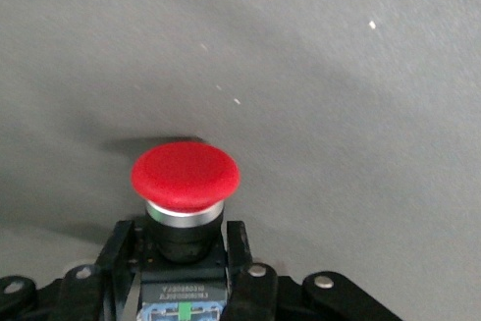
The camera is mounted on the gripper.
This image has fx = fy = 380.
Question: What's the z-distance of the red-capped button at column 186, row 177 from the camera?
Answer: 0.137 m

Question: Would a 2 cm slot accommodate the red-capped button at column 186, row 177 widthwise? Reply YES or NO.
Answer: NO

